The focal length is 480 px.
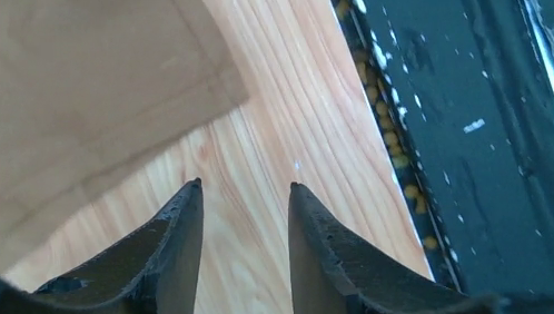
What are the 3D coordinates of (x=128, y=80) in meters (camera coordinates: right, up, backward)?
(-0.064, 0.033, -0.201)

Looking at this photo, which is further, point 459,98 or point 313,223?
point 459,98

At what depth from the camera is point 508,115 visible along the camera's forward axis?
208 mm

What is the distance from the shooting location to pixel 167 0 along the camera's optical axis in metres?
0.19

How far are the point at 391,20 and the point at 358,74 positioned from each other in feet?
0.08

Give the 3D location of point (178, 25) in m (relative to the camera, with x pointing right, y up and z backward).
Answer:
(-0.041, 0.055, -0.196)

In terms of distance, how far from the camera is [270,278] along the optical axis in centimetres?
22.4

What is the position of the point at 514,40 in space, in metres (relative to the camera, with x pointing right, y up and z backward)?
(0.098, 0.048, -0.201)

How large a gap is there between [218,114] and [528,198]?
14.0 centimetres

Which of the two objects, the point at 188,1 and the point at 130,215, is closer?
the point at 188,1

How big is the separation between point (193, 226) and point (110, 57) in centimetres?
11.3

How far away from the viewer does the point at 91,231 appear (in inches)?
8.53

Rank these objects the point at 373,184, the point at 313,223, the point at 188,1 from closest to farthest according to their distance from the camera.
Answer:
the point at 313,223
the point at 188,1
the point at 373,184

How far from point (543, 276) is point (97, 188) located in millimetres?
204

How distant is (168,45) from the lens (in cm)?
19.8

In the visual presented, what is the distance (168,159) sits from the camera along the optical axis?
210mm

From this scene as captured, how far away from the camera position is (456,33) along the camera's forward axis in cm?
20.1

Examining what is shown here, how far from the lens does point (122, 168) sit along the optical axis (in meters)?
0.21

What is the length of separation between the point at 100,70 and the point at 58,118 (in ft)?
0.10

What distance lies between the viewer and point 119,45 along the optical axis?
0.648ft

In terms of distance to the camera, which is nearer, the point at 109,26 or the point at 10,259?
the point at 109,26

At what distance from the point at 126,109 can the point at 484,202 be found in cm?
16.1

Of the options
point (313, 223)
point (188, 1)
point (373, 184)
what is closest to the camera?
point (313, 223)
